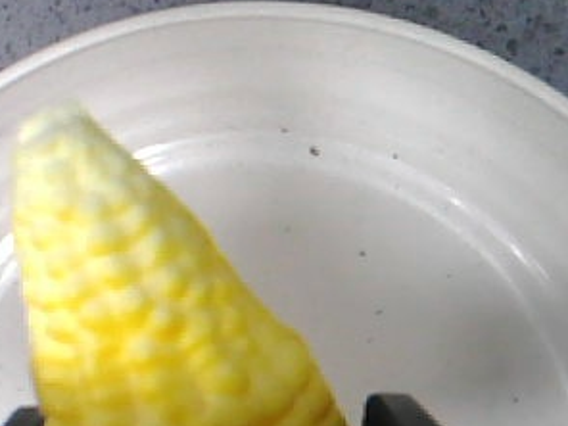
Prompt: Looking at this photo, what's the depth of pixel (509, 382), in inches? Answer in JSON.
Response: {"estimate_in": 7.8}

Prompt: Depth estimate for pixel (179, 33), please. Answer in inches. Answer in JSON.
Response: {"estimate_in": 7.2}

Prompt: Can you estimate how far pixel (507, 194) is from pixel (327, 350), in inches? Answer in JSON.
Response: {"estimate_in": 1.9}

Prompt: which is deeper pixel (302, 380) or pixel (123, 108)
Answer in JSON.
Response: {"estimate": "pixel (123, 108)"}

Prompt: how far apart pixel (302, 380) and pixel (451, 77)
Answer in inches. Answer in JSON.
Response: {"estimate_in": 3.6}

